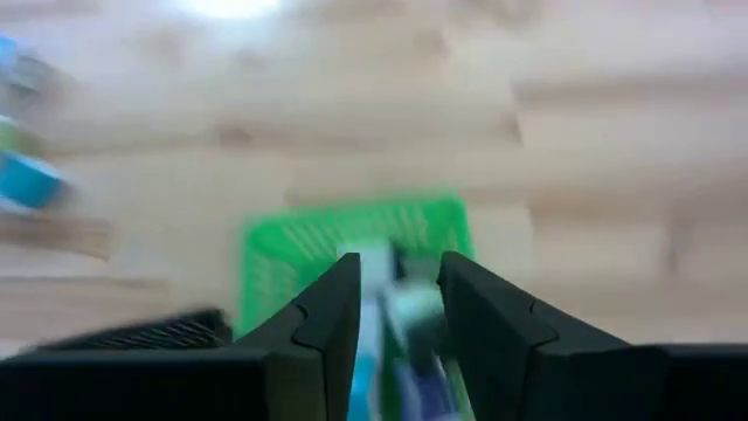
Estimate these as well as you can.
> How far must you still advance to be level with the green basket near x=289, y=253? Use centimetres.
10.1
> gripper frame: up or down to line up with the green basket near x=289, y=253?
down
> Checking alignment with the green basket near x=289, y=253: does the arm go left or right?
left
